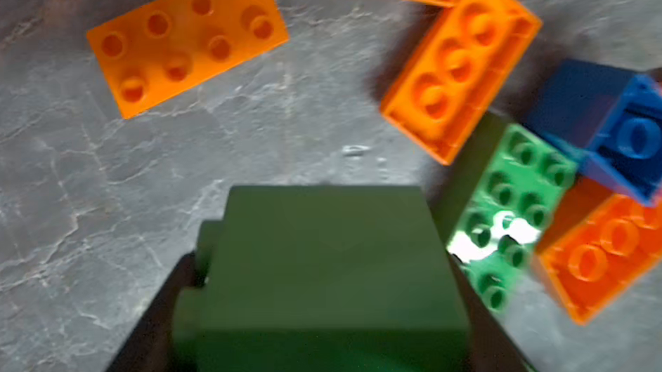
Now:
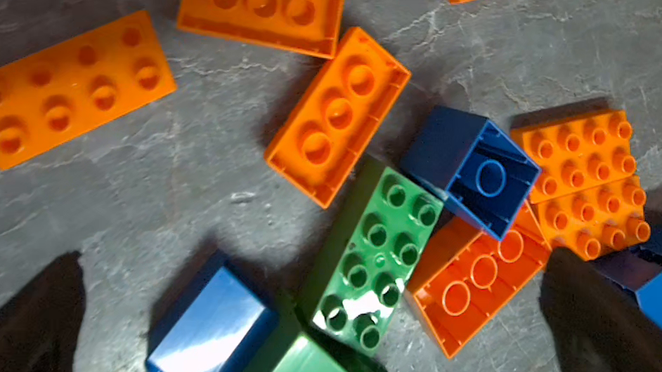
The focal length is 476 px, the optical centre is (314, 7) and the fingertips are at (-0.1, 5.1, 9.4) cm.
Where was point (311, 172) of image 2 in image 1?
[429, 126]
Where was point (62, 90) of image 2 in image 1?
[180, 40]
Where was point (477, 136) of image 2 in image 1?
[623, 92]
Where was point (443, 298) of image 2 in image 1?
[573, 262]
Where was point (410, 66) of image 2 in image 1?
[538, 14]
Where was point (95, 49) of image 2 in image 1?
out of view
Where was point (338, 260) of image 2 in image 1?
[458, 218]
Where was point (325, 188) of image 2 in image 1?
[444, 144]
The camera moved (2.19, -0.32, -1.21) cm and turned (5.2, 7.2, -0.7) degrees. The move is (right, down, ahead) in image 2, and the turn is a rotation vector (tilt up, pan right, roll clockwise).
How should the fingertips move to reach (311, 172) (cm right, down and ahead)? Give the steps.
Same point in image 1: (429, 126)
Lens distortion: small
Without the rotation = (429, 126) rotated by (-5.2, -7.2, 0.7) degrees = (368, 171)
Disparity in x = 368 - 311 = 57 px
Pixels from centre = 368 - 314 = 54 px
Depth = (focal length × move right - pixels from centre × move ahead) / disparity = (476 × 2.19 - 54 × (-1.21)) / 57 = (1042.44 - (-65.34)) / 57 = 1107.78 / 57 = 19.4 cm
Right of the camera ≈ -0.1 cm
Down from the camera ≈ 6.3 cm
From the fingertips = (right, down, depth) - fingertips = (-0.1, 6.3, 19.4) - (-0.1, 5.1, 9.4) = (0.0, 1.2, 10.0) cm
Between the fingers? no
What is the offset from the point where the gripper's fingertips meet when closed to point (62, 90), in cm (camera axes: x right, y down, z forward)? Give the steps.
Same point in image 1: (180, 40)
Lens distortion: small
Without the rotation = (180, 40) rotated by (-5.2, -7.2, 0.7) degrees = (110, 84)
Disparity in x = 110 - 62 = 48 px
Pixels from centre = 110 - 314 = -204 px
Depth = (focal length × move right - pixels from centre × move ahead) / disparity = (476 × 2.19 - (-204) × (-1.21)) / 48 = (1042.44 - 246.84) / 48 = 795.6 / 48 = 16.6 cm
Right of the camera ≈ -8.8 cm
Down from the camera ≈ 2.7 cm
From the fingertips = (right, down, depth) - fingertips = (-8.8, 2.7, 16.6) - (-0.1, 5.1, 9.4) = (-8.7, -2.4, 7.2) cm
Between the fingers? no
